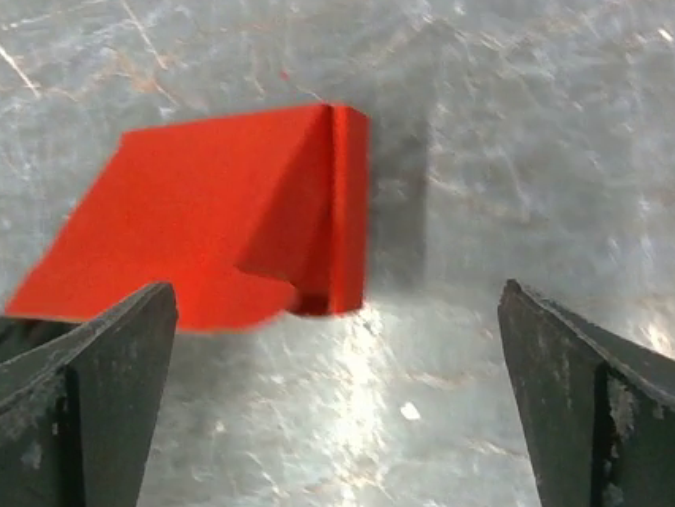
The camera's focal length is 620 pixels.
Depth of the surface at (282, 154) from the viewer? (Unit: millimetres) Approximately 229 millimetres.
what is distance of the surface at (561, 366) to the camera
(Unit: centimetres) The surface at (561, 366) sits about 11.1 centimetres away.
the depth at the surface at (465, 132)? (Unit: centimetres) Approximately 26.8 centimetres.
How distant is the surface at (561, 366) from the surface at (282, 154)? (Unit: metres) Looks like 0.144 metres.
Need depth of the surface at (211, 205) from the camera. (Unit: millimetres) About 231 millimetres.
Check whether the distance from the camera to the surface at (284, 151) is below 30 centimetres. yes
